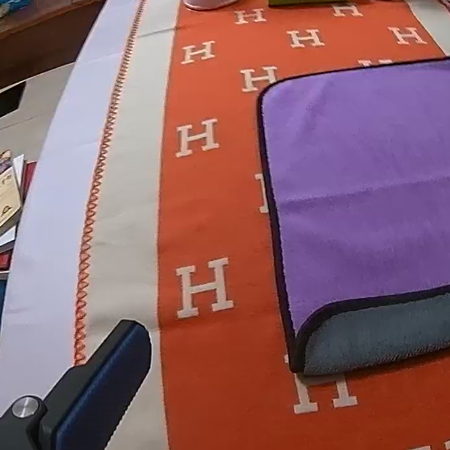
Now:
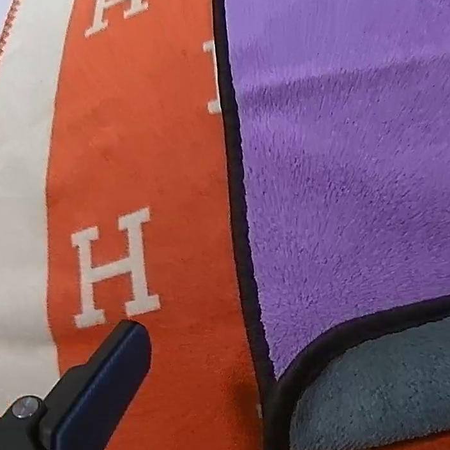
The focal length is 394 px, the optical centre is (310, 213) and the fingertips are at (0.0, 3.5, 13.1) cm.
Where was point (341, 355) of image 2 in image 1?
[327, 319]
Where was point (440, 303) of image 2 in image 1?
[377, 299]
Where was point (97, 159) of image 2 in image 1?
[193, 230]
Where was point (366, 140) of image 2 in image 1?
[342, 228]
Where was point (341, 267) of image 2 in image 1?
[328, 284]
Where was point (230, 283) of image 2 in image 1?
[273, 294]
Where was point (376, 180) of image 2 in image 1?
[346, 246]
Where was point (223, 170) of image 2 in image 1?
[269, 241]
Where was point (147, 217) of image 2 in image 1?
[226, 262]
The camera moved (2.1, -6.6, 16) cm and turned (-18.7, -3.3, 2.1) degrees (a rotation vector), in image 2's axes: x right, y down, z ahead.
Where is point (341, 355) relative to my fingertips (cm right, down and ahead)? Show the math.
Match in image 1: (327, 319)
Lens distortion: small
Without the rotation = (327, 319) rotated by (18.7, 3.3, -2.1) degrees = (351, 187)
Disparity in y = 187 − 355 = -168 px
Pixels from centre = 187 − 213 = -26 px
Depth = (focal length × move down − pixels from centre × move ahead) / disparity = (394 × (-6.6) − (-26) × 16) / (-168) = (-2600.4 − (-416)) / (-168) = -2184.4 / (-168) = 13.0 cm
Right of the camera ≈ 1.1 cm
Down from the camera ≈ 4.9 cm
Offset = (right, down, depth) − fingertips = (1.1, 4.9, 13.0) − (0.0, 3.5, 13.1) = (1.1, 1.4, -0.1) cm
Between the fingers? maybe
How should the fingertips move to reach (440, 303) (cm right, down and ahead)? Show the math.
Match in image 1: (377, 299)
Lens distortion: noticeable, but triangulation still works here
Without the rotation = (377, 299) rotated by (18.7, 3.3, -2.1) degrees = (400, 166)
Disparity in y = 166 − 303 = -137 px
Pixels from centre = 166 − 213 = -47 px
Depth = (focal length × move down − pixels from centre × move ahead) / disparity = (394 × (-6.6) − (-47) × 16) / (-137) = (-2600.4 − (-752)) / (-137) = -1848.4 / (-137) = 13.5 cm
Right of the camera ≈ 4.7 cm
Down from the camera ≈ 3.3 cm
Offset = (right, down, depth) − fingertips = (4.7, 3.3, 13.5) − (0.0, 3.5, 13.1) = (4.7, -0.2, 0.4) cm
Between the fingers? maybe
